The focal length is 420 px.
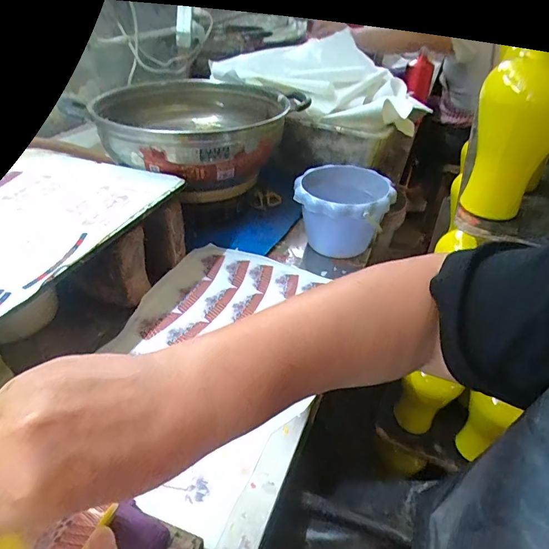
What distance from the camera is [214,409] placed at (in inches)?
8.81

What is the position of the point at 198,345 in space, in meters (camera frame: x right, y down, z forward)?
(-0.043, 0.041, 0.240)

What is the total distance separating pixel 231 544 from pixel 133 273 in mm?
343

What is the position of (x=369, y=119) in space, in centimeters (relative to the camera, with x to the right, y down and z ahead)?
(20.9, -34.0, 92.0)

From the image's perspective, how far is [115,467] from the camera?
0.19 meters

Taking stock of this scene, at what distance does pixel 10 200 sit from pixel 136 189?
164mm

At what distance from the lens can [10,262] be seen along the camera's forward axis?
0.45 meters

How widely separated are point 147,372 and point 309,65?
3.339 feet

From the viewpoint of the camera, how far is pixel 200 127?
842mm

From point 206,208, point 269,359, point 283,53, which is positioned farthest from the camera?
point 283,53

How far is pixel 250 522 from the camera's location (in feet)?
1.24

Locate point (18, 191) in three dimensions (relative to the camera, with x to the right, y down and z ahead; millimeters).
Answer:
(-358, -116, 586)

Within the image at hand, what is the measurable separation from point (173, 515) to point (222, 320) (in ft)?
0.84

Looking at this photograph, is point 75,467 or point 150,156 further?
point 150,156

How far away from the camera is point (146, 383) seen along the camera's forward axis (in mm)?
215

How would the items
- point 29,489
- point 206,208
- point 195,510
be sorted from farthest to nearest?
point 206,208 → point 195,510 → point 29,489

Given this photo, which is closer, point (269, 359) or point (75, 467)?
point (75, 467)

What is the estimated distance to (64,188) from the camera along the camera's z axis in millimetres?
597

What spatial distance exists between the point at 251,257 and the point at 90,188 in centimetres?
26.5

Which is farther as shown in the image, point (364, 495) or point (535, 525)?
point (364, 495)

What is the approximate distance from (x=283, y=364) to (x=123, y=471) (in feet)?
0.32

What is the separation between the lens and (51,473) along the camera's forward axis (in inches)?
6.93

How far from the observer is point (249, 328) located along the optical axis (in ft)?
0.83
